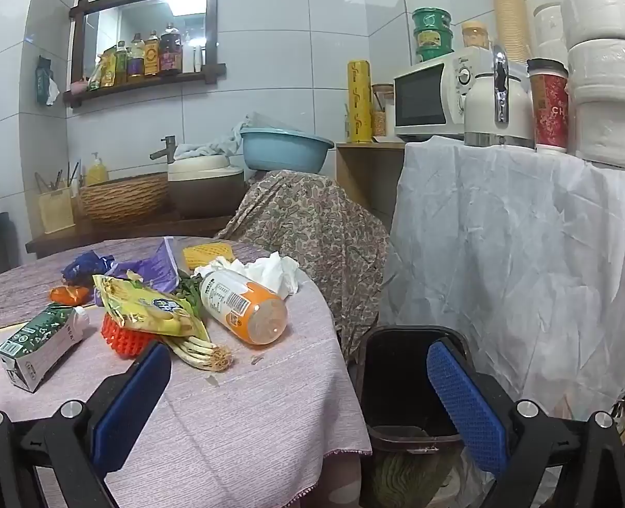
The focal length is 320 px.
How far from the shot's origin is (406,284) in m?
0.84

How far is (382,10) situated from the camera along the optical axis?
112.2cm

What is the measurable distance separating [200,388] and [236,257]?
352mm

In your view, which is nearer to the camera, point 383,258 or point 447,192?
point 447,192

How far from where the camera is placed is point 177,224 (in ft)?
3.02

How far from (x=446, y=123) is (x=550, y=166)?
443mm

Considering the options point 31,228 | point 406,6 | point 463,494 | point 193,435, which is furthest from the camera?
point 406,6

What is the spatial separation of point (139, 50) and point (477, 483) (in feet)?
5.88

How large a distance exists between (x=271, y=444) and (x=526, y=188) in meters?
0.54

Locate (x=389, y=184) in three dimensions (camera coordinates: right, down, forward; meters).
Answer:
(0.339, -0.302, 1.344)

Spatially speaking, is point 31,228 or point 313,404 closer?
point 313,404

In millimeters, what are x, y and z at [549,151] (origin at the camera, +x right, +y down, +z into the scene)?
(427, -181, 435)

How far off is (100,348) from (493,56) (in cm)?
83.8

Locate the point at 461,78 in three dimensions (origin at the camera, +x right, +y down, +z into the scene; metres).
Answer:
(0.401, -0.460, 0.685)

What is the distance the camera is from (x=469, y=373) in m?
0.08

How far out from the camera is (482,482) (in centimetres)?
43.4

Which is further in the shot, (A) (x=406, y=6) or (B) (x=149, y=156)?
(B) (x=149, y=156)

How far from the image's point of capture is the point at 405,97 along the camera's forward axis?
98.2cm

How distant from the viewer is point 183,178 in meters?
0.88

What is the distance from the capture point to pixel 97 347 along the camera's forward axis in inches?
11.99

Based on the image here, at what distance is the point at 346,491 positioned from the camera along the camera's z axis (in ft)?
1.22

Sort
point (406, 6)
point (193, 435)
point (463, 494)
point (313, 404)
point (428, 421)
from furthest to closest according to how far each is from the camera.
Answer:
point (406, 6) → point (428, 421) → point (463, 494) → point (313, 404) → point (193, 435)

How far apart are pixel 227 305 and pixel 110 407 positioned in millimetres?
265
